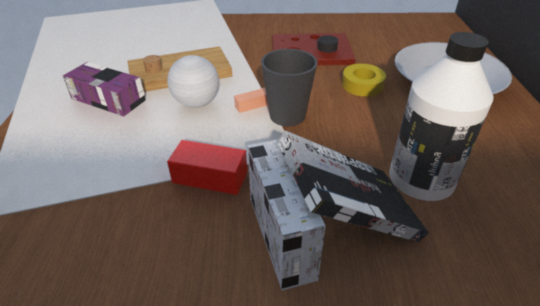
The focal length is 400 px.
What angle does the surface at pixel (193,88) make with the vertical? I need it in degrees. 14
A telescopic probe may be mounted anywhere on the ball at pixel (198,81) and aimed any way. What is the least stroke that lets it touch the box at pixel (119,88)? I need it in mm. 38
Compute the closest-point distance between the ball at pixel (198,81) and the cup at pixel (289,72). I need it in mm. 65
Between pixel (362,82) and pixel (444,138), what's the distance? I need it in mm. 213
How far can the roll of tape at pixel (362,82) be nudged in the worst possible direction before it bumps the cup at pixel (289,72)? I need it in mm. 81
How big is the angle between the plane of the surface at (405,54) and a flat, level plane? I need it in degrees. 36
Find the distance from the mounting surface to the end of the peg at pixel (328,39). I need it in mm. 15
